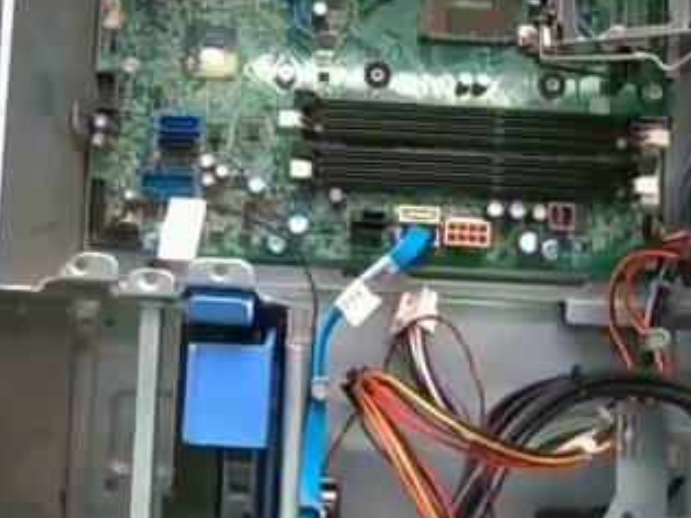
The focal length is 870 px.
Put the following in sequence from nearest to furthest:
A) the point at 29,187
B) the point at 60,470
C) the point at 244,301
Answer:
the point at 244,301, the point at 29,187, the point at 60,470

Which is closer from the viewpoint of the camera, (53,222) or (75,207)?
(53,222)

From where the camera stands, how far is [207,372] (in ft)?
0.730

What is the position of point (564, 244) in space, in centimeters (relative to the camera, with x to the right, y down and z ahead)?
(9.2, -0.6, 36.6)

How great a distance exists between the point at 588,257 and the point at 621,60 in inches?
3.28

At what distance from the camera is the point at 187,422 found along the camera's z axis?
22.0 cm

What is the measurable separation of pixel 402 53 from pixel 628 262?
0.128m

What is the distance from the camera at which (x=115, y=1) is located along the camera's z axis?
0.366 metres

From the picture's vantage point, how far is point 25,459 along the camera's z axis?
1.018ft

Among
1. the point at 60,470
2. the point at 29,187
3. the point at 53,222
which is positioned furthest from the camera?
the point at 60,470

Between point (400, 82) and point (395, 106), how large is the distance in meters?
0.013

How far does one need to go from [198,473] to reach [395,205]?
6.76 inches

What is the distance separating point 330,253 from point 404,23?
0.104 m

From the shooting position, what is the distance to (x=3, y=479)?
28.6 centimetres

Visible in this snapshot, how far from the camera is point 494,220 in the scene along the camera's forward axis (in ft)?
1.197

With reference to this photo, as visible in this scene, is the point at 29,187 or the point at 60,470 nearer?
the point at 29,187

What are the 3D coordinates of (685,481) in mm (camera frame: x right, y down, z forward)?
(126, 82, 319)

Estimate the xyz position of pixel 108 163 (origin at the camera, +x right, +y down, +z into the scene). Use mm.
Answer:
(-100, -40, 366)

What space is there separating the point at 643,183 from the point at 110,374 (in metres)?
0.237

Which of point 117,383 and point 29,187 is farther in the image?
point 117,383

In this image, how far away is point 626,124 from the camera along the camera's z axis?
360mm

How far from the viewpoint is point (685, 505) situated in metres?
0.318

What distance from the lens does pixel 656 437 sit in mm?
319
